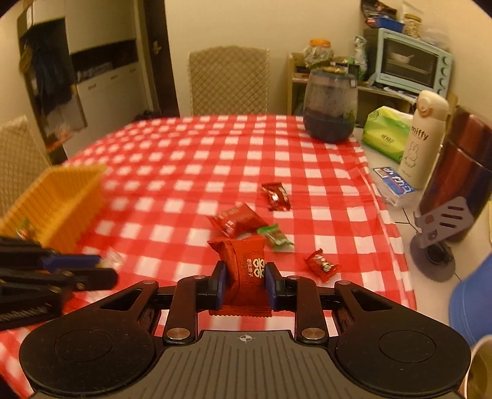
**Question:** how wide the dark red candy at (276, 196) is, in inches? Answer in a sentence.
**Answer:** For the dark red candy at (276, 196), the width is 1.2 in.

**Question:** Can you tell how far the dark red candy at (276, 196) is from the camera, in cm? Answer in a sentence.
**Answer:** Along the camera's viewing axis, the dark red candy at (276, 196) is 33.3 cm out.

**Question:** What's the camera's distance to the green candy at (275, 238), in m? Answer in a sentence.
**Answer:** From where the picture was taken, the green candy at (275, 238) is about 0.277 m away.

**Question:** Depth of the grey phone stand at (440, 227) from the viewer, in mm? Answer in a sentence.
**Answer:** Seen from the camera, the grey phone stand at (440, 227) lies at a depth of 212 mm.

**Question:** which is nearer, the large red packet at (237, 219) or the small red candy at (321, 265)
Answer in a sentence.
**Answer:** Of the large red packet at (237, 219) and the small red candy at (321, 265), the lower depth value goes to the small red candy.

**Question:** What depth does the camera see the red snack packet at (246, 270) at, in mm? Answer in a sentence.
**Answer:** Seen from the camera, the red snack packet at (246, 270) lies at a depth of 130 mm.

